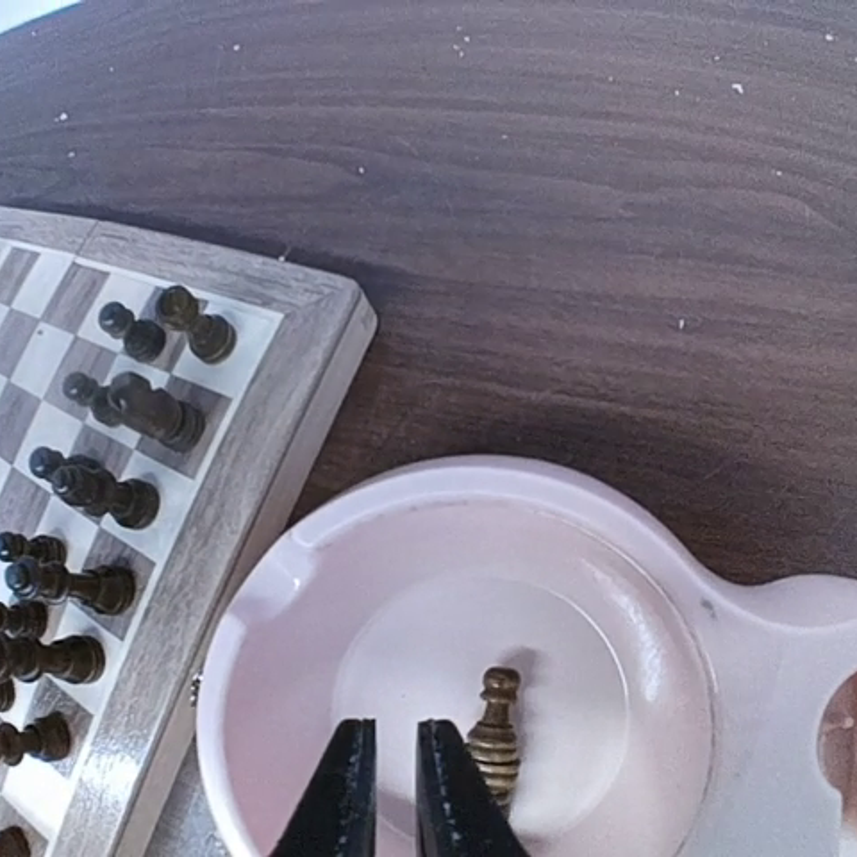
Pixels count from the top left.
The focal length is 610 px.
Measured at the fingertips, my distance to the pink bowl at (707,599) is 7.8 cm.
